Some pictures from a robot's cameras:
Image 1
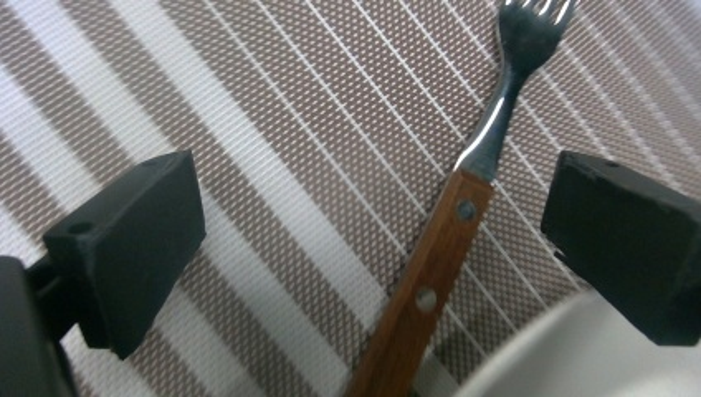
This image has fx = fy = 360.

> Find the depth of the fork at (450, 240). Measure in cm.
8.8 centimetres or so.
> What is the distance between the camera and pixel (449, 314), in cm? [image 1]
The camera is 10.9 centimetres from pixel (449, 314).
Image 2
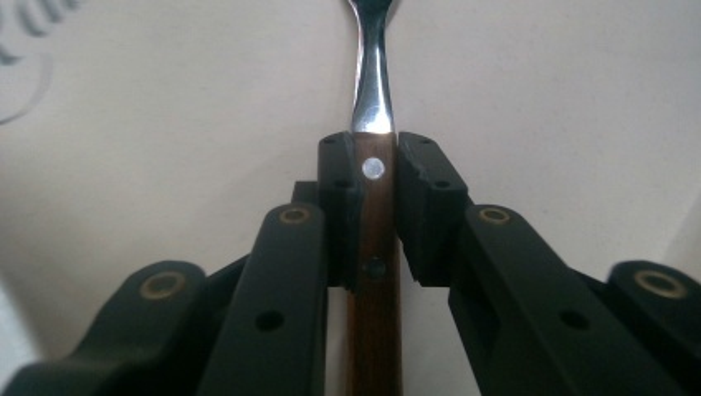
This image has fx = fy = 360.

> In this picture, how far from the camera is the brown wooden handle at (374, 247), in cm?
Approximately 9.8 centimetres.
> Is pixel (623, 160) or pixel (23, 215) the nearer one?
Pixel (23, 215) is nearer the lens.
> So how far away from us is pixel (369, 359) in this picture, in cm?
Around 9.4 centimetres.
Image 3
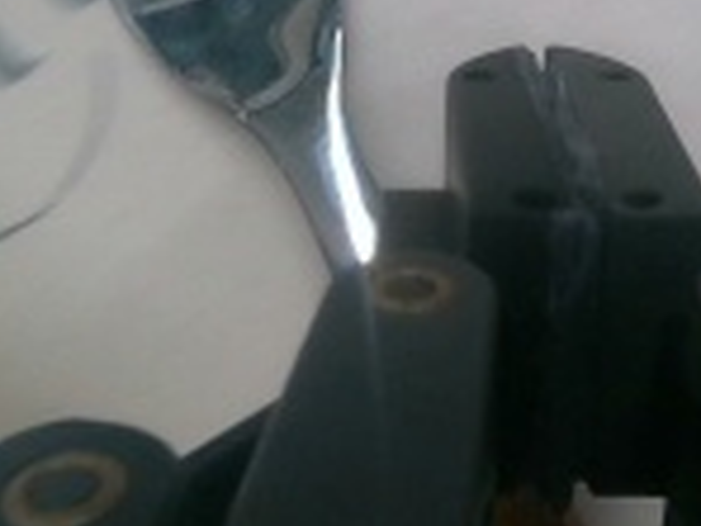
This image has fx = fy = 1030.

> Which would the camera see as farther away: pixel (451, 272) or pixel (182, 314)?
I'd go with pixel (182, 314).
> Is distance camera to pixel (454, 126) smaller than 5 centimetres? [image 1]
No
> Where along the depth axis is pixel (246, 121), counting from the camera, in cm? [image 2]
10.8 centimetres.
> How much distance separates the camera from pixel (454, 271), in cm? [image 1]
Looks like 8.8 centimetres.
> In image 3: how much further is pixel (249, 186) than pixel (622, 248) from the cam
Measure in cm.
Depth difference is 3.1 centimetres.
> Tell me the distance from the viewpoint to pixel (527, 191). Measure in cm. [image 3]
Roughly 8.4 centimetres.
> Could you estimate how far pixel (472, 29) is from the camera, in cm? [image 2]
The camera is 12.3 centimetres from pixel (472, 29).
